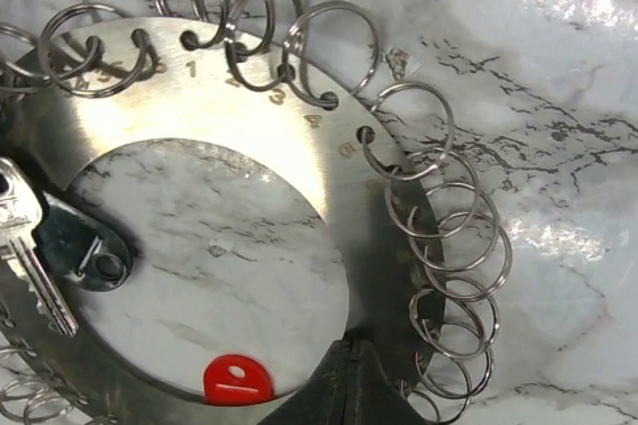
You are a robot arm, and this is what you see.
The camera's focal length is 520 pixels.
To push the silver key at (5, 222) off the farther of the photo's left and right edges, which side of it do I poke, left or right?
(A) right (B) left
B
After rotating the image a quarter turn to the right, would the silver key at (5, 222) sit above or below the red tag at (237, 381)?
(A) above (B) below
A
